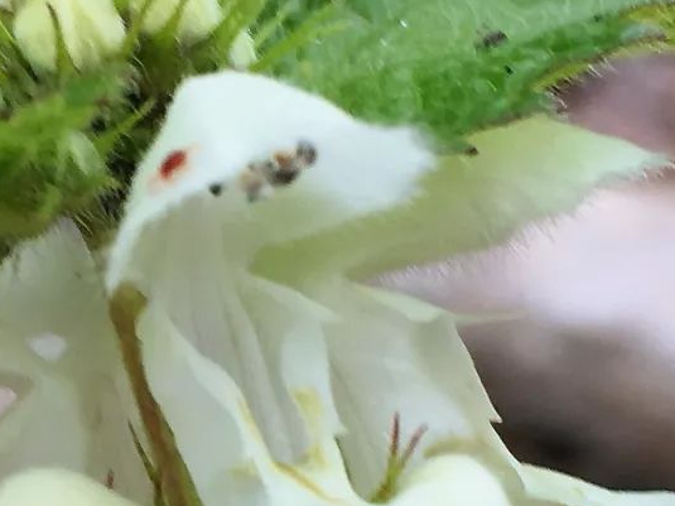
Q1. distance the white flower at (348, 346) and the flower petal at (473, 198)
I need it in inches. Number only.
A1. 0.3

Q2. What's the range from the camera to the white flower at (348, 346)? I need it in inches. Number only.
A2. 3.0

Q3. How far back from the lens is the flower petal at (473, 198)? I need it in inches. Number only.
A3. 3.0

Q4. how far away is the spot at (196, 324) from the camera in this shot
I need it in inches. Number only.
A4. 2.9

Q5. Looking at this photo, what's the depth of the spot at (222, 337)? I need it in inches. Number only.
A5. 2.9

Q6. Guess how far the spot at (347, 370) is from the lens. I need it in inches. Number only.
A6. 3.0

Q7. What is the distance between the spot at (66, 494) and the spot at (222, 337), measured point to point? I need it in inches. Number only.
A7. 0.4

